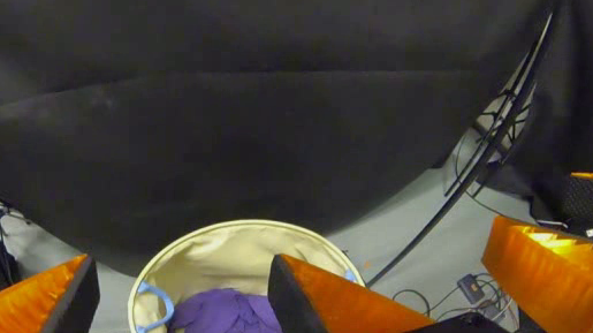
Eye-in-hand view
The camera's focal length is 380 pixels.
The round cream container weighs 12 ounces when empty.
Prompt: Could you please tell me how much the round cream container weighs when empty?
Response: It weighs 12 ounces when empty.

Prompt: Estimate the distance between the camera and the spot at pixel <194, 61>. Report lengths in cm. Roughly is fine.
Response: 53 cm

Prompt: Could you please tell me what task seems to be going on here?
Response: Possibly handling laundry

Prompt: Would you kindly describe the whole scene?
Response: A round cream container with light blue handles holds some purple fabric and sits on a pale floor in front of a dark draped cloth. Orange and black gripper parts show along the bottom and right edges. Black cables and a small dark box lie on the floor to the right.

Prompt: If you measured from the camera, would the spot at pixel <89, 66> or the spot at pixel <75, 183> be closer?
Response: the spot at pixel <89, 66>

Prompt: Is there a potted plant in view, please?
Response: No, there is no potted plant in view.

